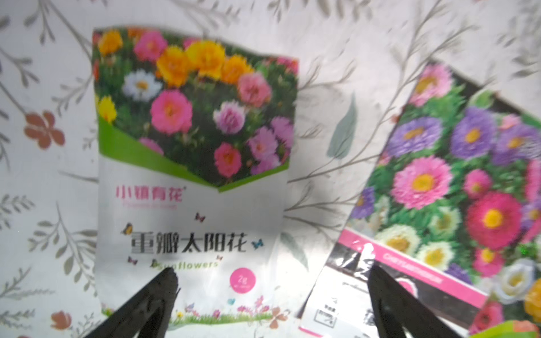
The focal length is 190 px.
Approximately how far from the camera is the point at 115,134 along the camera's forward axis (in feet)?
0.321

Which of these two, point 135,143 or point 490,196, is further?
point 490,196

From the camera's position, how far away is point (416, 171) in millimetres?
118

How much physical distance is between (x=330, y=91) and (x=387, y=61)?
0.036m

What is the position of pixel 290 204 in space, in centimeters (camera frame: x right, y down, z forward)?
(1.2, 2.0, 11.4)

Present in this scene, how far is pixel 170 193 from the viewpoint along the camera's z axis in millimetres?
105

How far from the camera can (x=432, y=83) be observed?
11.1 cm

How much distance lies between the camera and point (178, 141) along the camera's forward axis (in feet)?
0.329

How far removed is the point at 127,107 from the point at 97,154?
0.030 meters

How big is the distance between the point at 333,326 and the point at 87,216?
0.536 ft

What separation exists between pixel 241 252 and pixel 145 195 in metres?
0.062

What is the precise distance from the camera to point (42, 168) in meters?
0.100

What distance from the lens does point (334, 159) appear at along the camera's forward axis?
0.112m

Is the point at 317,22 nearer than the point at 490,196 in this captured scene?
Yes

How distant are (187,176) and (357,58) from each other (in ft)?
0.364

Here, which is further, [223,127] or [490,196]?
[490,196]

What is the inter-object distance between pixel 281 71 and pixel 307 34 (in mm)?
22

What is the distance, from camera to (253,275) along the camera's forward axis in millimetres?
118

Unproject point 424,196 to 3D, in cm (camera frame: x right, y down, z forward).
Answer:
(9.6, 1.6, 12.1)

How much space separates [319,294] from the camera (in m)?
0.124

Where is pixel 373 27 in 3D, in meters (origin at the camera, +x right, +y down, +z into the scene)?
(0.056, -0.072, 0.104)
